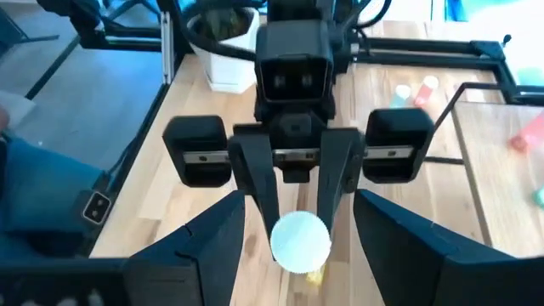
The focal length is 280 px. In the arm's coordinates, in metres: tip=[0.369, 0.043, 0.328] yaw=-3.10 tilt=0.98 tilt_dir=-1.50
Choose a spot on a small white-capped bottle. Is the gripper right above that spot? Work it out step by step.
Small white-capped bottle: pixel (299, 240)
Spot straight below the gripper: (302, 214)
Error right in the image: about -0.001 m
Error up in the image: about -0.010 m
Image right, in the arm's axes = (cos(yaw), sin(yaw)) = (cos(-3.10), sin(-3.10)) = (-0.999, -0.042)
Image up, in the arm's axes = (-sin(yaw), cos(yaw)) = (0.042, -0.999)
Move = error right * image right + error up * image up = -0.001 * (-0.999, -0.042) + (-0.010) * (0.042, -0.999) = (0.001, 0.010) m
Target = tip + move = (0.369, 0.043) + (0.001, 0.010) = (0.370, 0.053) m
Length of the move = sqrt(0.001^2 + 0.010^2) = 0.010 m
Lined up (within 0.02 m)? 0.010 < 0.02, so yes
